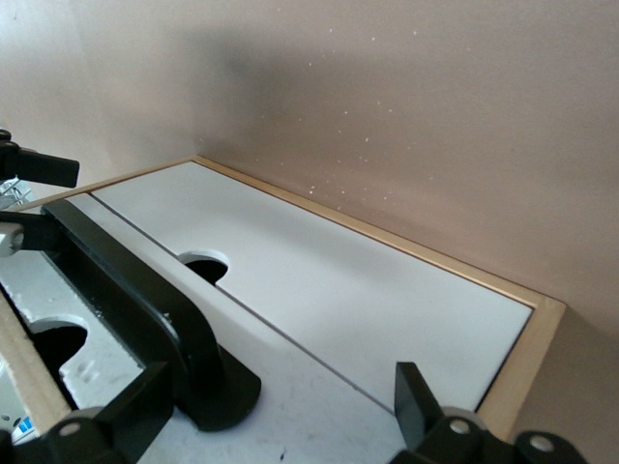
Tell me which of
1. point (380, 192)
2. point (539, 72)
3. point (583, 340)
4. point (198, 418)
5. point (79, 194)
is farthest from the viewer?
point (79, 194)

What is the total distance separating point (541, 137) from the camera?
0.166 meters

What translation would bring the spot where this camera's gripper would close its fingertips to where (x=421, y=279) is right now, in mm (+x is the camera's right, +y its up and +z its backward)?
(73, 34, -48)

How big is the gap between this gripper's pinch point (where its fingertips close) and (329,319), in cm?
3.4

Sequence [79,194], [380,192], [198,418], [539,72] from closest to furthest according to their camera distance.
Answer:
[198,418] < [539,72] < [380,192] < [79,194]

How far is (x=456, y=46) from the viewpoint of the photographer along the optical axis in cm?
17.4

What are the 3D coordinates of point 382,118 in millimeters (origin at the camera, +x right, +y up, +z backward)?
(41, 67, -218)

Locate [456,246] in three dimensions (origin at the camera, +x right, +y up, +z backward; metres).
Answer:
(0.084, -0.008, -0.217)

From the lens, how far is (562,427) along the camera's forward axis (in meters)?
0.217

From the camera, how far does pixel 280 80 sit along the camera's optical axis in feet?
0.859

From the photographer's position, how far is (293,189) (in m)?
0.299

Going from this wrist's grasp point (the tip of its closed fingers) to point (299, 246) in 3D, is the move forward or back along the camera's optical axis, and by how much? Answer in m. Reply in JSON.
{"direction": "forward", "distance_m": 0.079}

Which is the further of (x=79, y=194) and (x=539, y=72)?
(x=79, y=194)

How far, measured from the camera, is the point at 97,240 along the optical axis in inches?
7.70

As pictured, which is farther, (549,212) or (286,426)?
(549,212)

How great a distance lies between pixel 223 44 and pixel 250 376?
0.249 meters

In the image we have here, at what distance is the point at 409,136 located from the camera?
0.210 metres

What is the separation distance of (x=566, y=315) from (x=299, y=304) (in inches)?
5.39

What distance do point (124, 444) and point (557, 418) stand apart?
230 millimetres

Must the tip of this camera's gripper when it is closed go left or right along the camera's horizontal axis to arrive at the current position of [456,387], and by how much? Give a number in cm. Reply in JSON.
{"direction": "right", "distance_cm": 7.1}

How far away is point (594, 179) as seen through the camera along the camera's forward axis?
159 millimetres

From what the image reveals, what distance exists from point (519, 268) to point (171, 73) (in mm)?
335

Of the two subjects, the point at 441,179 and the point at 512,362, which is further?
the point at 441,179

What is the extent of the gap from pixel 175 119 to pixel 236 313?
0.268 metres

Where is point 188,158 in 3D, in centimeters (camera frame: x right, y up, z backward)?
(-12.6, 7.7, -37.9)

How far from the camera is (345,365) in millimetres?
162

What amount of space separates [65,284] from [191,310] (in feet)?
0.362
